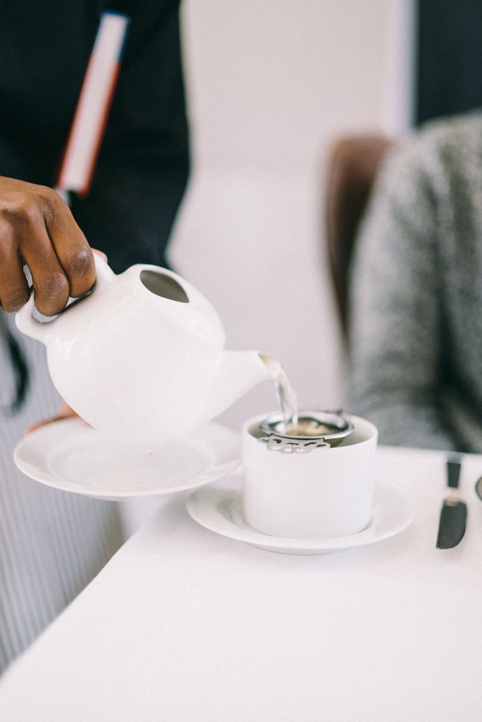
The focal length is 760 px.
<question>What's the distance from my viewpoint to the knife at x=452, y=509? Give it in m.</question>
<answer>Estimated at 0.535 metres.</answer>
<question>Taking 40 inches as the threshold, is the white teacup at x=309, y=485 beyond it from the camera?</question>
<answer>no</answer>
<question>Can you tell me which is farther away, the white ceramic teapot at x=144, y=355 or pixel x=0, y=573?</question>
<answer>Pixel x=0, y=573 is further away.</answer>
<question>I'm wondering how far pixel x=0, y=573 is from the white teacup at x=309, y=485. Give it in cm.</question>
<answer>approx 43.5 centimetres</answer>
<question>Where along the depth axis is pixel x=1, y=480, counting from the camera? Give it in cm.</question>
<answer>Roughly 77.7 centimetres.</answer>
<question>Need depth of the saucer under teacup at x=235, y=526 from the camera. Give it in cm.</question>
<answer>Estimated at 50.4 centimetres.</answer>
